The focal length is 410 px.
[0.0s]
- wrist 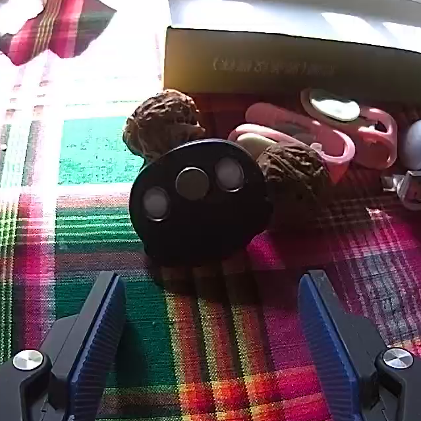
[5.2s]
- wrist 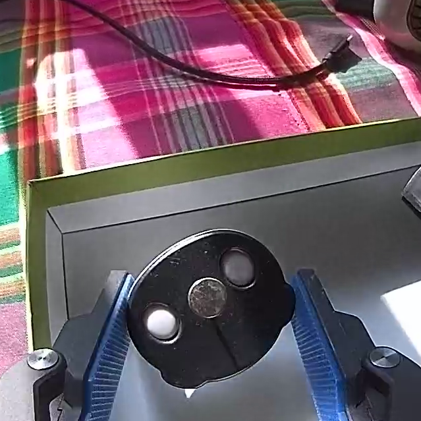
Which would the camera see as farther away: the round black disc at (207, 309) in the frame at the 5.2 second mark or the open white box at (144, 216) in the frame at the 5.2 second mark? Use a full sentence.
Of the round black disc at (207, 309) in the frame at the 5.2 second mark and the open white box at (144, 216) in the frame at the 5.2 second mark, the more remote from the camera is the open white box.
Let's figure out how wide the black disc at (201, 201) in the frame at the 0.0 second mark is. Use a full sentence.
The estimated width of the black disc at (201, 201) in the frame at the 0.0 second mark is 5 centimetres.
